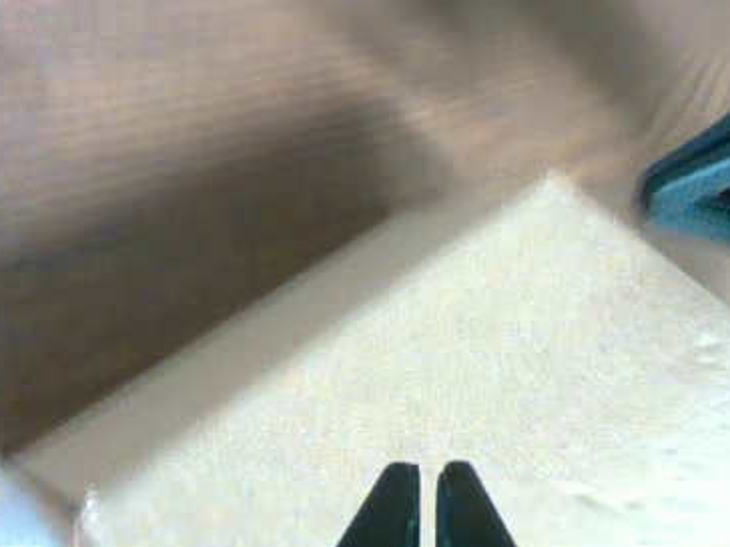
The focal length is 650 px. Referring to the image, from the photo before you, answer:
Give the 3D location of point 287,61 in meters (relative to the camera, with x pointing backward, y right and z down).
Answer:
(-0.301, -0.035, -0.097)

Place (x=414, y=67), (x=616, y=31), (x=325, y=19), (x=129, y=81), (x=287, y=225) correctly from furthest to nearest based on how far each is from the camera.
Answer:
(x=616, y=31)
(x=414, y=67)
(x=325, y=19)
(x=287, y=225)
(x=129, y=81)

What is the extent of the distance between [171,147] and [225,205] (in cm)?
3.1

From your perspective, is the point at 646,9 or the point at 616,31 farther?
the point at 646,9

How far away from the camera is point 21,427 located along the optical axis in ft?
0.74

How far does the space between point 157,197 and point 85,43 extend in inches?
2.40

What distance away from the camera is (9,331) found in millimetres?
225

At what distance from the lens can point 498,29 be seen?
396 millimetres

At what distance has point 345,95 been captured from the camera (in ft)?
1.05

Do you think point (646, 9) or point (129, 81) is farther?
point (646, 9)

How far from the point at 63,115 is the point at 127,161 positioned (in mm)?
26

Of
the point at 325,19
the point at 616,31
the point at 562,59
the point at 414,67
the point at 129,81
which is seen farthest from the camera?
the point at 616,31

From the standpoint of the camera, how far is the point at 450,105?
0.36m

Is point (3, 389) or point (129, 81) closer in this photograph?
point (3, 389)

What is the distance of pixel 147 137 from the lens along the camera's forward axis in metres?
0.26

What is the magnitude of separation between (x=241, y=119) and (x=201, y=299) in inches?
3.13

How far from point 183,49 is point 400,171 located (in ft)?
0.39

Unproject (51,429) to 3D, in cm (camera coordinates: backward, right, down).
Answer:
(-23.0, -10.5, 5.3)

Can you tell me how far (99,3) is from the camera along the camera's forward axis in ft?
0.83

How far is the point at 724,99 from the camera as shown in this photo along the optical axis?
0.60 m

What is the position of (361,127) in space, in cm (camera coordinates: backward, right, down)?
(-32.4, -0.1, -7.3)

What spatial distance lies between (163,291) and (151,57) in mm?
92

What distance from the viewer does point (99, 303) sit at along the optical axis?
0.24 metres
